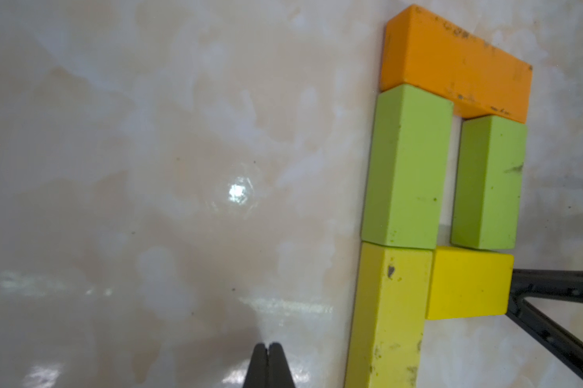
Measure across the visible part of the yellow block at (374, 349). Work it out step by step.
True size ≈ 3.1 cm
Opposite edges: (349, 346), (419, 355)
Size in the image = √((419 − 349)² + (355 − 346)²) = 71 px
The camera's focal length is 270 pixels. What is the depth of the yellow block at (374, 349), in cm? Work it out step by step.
Distance from the camera = focal length × true size / size in the image = 270 × 3.1 / 71 = 11.8 cm
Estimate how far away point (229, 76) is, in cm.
9.2
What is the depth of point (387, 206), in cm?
10.5
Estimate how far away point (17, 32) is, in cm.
7.0
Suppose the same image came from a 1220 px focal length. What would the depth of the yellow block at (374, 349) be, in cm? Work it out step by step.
Distance from the camera = focal length × true size / size in the image = 1220 × 3.1 / 71 = 53.3 cm
